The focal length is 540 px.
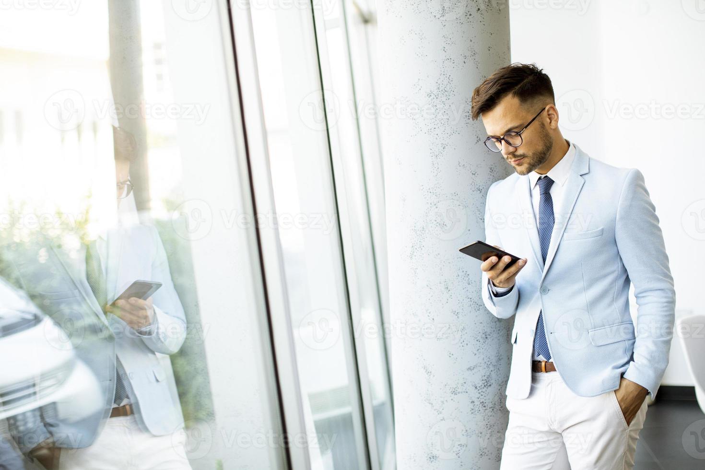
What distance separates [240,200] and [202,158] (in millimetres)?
193

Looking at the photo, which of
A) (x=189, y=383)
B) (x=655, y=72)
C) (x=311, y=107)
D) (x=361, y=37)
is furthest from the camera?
(x=655, y=72)

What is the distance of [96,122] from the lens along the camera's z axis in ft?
4.08

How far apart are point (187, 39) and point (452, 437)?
64.2 inches

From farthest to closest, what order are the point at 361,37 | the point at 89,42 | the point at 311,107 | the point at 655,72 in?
the point at 655,72 → the point at 361,37 → the point at 311,107 → the point at 89,42

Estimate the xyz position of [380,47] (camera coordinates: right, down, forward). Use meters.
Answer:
(0.11, -0.72, 2.05)

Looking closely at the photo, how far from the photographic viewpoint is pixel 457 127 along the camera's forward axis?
6.36 feet

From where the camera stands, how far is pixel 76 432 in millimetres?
1170

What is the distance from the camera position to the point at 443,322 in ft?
6.49

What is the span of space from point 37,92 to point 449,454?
1753 mm

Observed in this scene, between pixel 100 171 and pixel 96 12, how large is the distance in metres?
0.38

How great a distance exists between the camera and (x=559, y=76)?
5.01 m

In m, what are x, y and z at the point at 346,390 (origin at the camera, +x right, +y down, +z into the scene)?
(-0.03, 0.76, 2.63)

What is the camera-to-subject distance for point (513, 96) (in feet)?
5.45

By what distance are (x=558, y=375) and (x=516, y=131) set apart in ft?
2.52

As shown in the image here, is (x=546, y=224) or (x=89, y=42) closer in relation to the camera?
(x=89, y=42)

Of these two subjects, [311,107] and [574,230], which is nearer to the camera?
[574,230]

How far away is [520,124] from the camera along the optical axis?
1.67m

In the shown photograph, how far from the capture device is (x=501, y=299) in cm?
176

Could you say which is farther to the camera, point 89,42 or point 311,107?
point 311,107

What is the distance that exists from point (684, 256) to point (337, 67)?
3469 mm

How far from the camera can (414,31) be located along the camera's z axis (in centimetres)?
193

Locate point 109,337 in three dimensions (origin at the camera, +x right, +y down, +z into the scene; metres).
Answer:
(-0.57, 0.24, 1.27)
